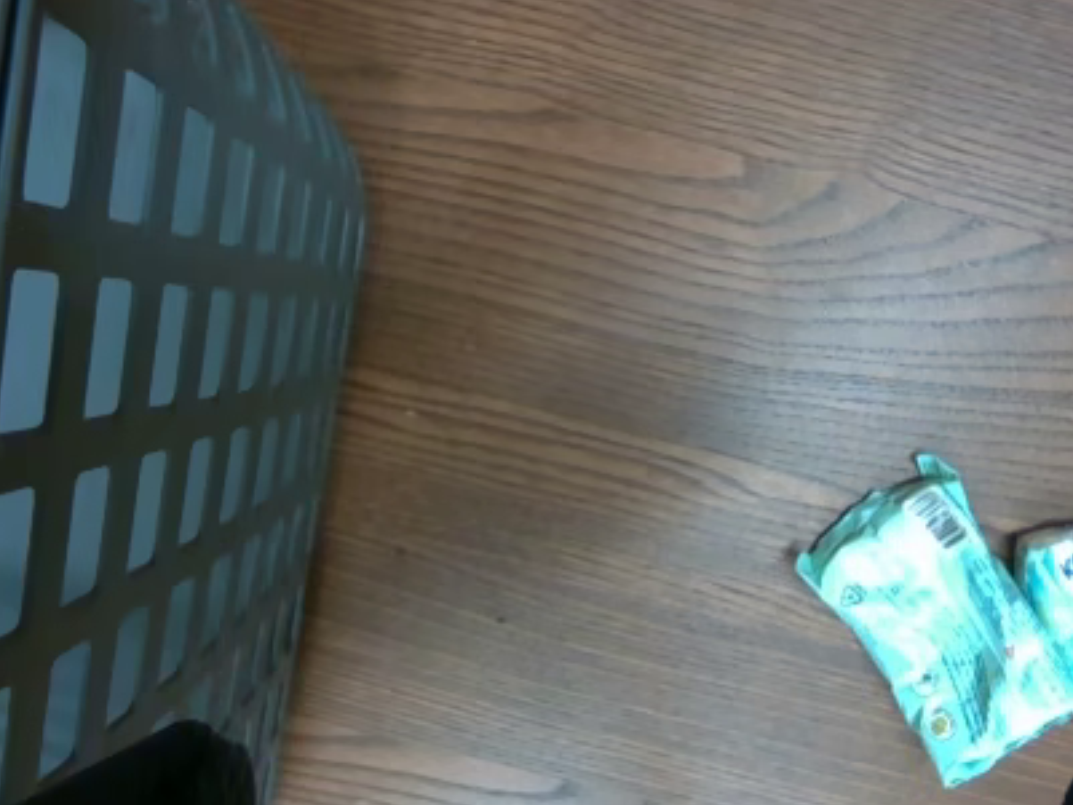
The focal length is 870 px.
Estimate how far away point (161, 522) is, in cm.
19.5
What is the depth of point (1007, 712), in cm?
35.1
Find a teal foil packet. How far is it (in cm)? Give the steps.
Position in the image: (900, 565)
Edges: (863, 502), (1026, 740)
Apparent size = sqrt((1026 - 863)^2 + (740 - 502)^2) = 288 px
Actual size ≈ 11.6 cm
Depth = focal length * actual size / apparent size = 870 * 11.6 / 288 = 35.0 cm
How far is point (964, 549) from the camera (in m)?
0.354
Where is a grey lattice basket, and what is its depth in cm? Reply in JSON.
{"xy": [140, 378], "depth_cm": 17.1}
